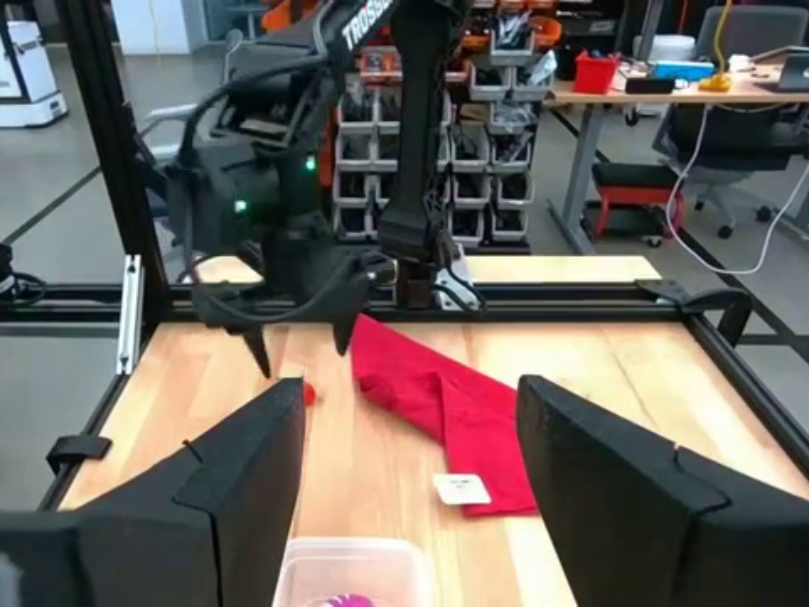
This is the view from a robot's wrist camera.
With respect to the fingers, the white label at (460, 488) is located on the right.
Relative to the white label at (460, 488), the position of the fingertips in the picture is higher.
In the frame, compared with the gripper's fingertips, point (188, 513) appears lower.
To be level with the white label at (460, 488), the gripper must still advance 12.6 inches.
